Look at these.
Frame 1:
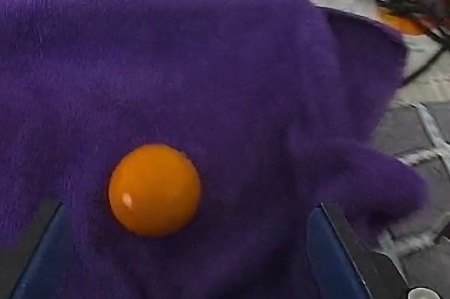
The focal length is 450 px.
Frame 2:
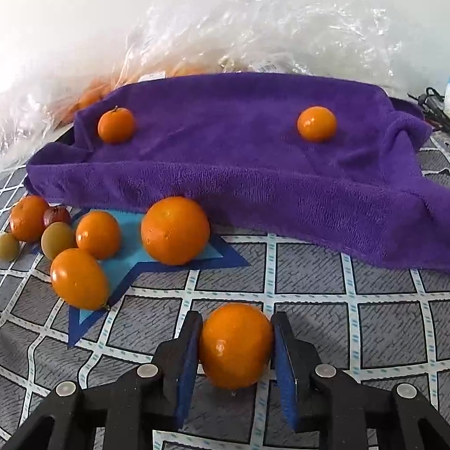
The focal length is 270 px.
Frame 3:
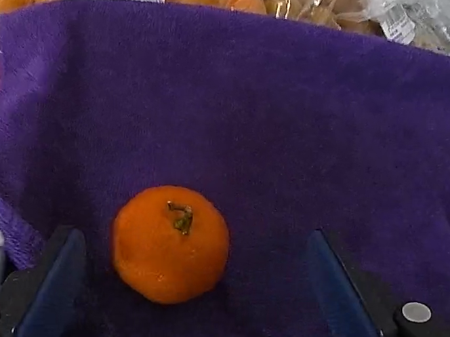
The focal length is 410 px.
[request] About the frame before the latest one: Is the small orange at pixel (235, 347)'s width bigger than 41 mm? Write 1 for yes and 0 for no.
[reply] 0
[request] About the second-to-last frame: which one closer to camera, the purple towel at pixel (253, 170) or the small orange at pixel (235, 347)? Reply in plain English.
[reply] Between the purple towel at pixel (253, 170) and the small orange at pixel (235, 347), the one more in the foreground is the small orange.
